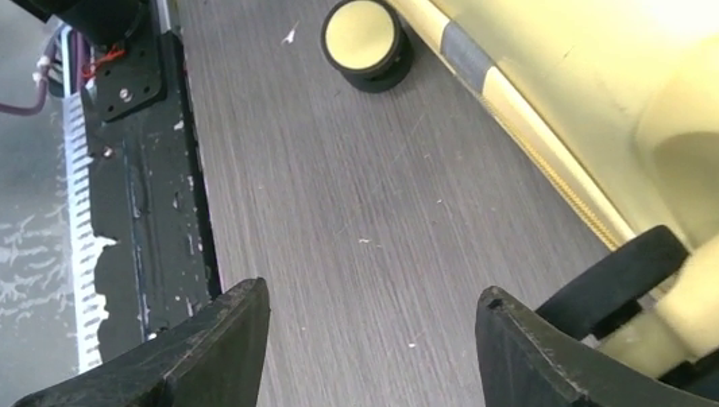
(1) Estimate the camera's range to point <559, 280>. (Unit: cm) Reply in plain English.
Solution: By my estimate, point <559, 280> is 33.7 centimeters from the camera.
(2) Compare point <547, 43> with point <474, 274>: which one is closer to the camera? Reply in plain English.
Solution: Of point <547, 43> and point <474, 274>, nearest the camera position is point <547, 43>.
(3) Point <464, 320> and point <53, 306>: which of them is farther from the lens? Reply in plain English.
Solution: Checking point <464, 320> against point <53, 306>, the farther from the camera turns out to be point <53, 306>.
